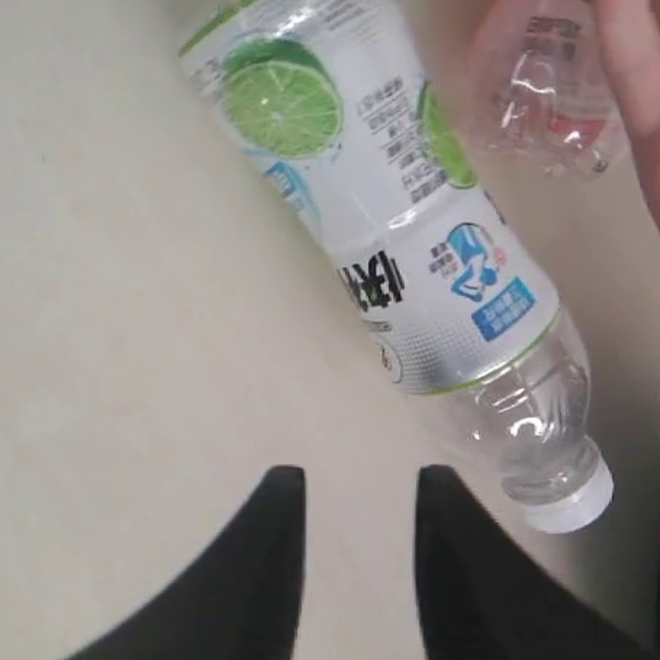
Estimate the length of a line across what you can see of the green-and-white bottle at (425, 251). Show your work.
Actual size ≈ 5.7 cm
Opposite edges: (353, 301), (495, 205)
Size in pixels = √((495 − 353)² + (301 − 205)²) = 171 px
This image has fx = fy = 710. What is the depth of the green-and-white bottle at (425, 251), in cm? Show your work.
Depth = focal length × actual size / size in pixels = 710 × 5.7 / 171 = 23.7 cm
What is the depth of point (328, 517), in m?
0.301
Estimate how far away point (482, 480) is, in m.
0.326
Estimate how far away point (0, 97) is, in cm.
23.8
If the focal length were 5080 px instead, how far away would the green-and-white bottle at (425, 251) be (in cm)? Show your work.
Depth = focal length × actual size / size in pixels = 5080 × 5.7 / 171 = 169.3 cm
